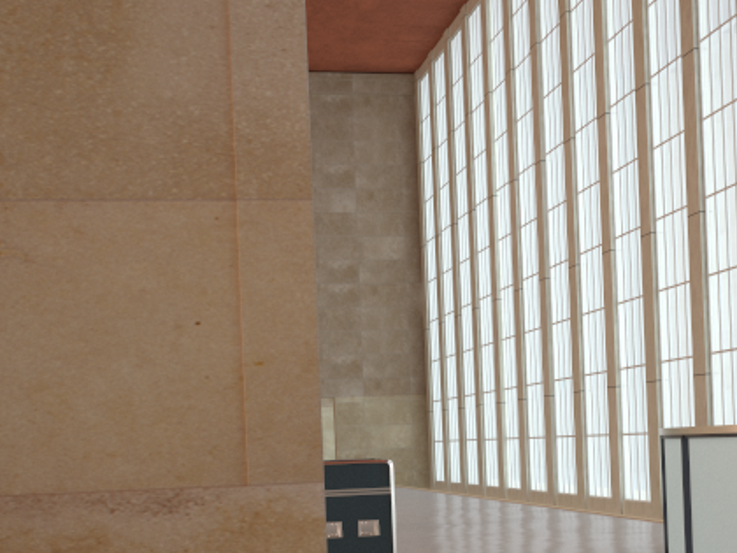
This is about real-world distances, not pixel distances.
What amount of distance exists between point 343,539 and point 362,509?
1.31 feet

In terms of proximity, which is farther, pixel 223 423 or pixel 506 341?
pixel 506 341

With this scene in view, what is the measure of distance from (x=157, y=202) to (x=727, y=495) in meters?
6.91

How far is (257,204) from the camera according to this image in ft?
37.9

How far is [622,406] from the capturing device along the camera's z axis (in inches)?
1547

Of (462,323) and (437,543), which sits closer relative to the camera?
(437,543)

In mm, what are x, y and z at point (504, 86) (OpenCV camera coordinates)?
(4489, -6163, 51659)

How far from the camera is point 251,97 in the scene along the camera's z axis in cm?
1162

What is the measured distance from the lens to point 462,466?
58.9 meters

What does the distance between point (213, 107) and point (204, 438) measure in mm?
2383

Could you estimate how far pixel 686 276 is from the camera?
113 ft

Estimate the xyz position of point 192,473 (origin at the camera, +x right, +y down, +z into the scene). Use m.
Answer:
(-1.26, 1.42, 11.29)

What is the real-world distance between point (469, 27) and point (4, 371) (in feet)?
155

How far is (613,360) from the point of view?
39.6m

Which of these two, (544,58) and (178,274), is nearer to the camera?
(178,274)

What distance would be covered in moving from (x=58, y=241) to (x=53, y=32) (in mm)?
1469

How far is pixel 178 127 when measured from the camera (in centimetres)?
1155

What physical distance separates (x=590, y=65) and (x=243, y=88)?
31.4m

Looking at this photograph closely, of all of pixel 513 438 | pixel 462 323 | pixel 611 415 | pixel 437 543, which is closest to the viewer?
pixel 437 543

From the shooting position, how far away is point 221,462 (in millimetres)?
11324

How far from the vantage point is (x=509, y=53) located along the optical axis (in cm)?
5037

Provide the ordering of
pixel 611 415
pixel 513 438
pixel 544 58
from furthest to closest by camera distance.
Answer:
1. pixel 513 438
2. pixel 544 58
3. pixel 611 415

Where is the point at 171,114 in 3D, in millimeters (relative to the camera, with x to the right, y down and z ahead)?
(-1395, -1136, 11556)
